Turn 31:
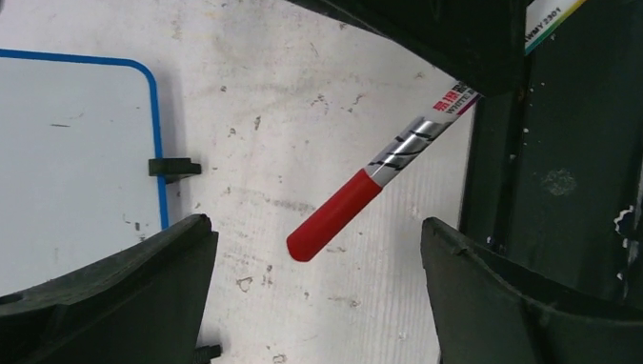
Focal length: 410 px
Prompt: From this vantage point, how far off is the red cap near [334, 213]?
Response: around 14.9 cm

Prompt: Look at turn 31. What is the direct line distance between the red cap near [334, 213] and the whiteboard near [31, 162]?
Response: around 24.3 cm

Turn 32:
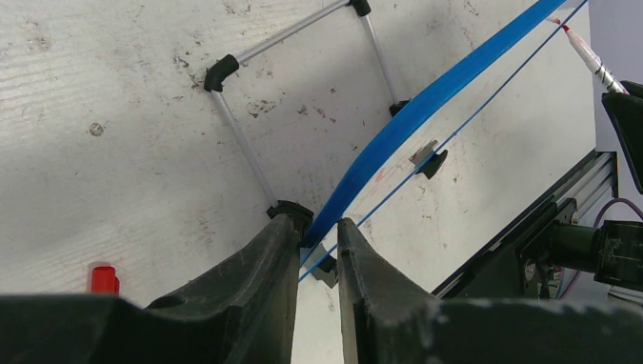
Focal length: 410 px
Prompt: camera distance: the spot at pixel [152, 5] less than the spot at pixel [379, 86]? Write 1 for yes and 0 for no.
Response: 1

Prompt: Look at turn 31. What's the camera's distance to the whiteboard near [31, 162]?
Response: around 28.1 cm

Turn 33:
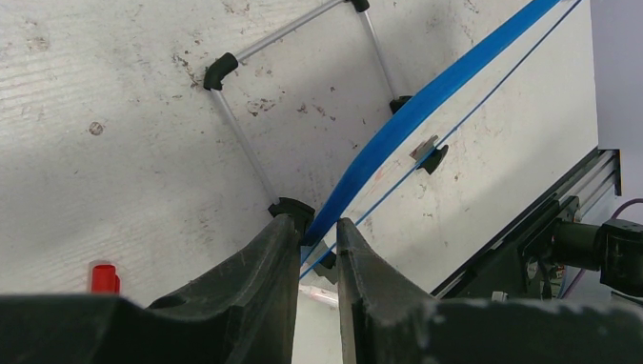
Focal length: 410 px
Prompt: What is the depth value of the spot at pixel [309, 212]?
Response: around 30.2 cm

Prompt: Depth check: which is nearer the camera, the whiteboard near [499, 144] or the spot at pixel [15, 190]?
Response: the spot at pixel [15, 190]

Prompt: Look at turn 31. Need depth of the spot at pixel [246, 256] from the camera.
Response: around 31.4 cm

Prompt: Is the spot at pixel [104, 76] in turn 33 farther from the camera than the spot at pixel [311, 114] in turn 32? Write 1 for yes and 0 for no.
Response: 0

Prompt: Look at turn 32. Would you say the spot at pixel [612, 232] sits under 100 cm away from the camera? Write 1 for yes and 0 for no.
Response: 1

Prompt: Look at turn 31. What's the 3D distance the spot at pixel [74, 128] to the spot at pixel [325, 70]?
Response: around 18.7 cm

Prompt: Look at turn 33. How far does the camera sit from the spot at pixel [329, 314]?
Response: around 33.1 cm

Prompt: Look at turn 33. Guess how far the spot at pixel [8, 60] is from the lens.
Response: around 19.2 cm

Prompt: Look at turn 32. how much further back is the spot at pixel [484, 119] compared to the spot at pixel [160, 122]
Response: around 22.5 cm

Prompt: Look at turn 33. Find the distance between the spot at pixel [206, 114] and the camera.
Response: around 25.5 cm

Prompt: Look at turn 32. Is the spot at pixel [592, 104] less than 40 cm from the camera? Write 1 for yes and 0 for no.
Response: 0

